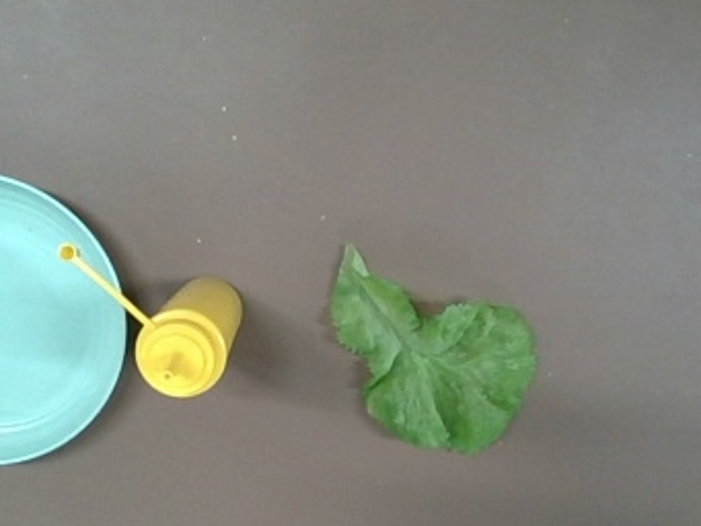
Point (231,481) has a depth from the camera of 566 mm.
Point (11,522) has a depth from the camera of 560 mm.
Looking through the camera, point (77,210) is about 541 mm away.
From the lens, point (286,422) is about 564 mm away.
